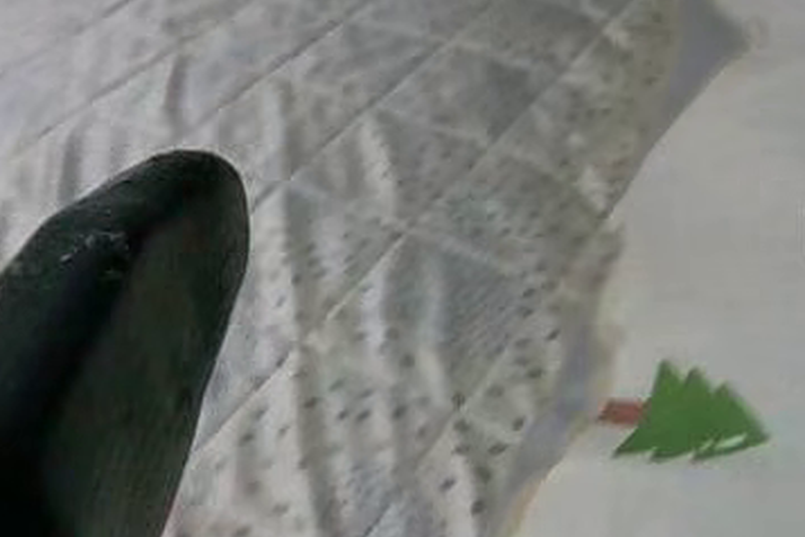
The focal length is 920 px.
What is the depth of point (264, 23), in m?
0.739
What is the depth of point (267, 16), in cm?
74.8
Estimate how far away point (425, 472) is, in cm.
42.9
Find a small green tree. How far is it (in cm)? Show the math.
Pixel: (684, 416)
Edges: (600, 411), (754, 411)
Apparent size = 754 - 600 = 154 px
Real size: about 5.3 cm
Distance = focal length * real size / apparent size = 920 * 5.3 / 154 = 31.7 cm
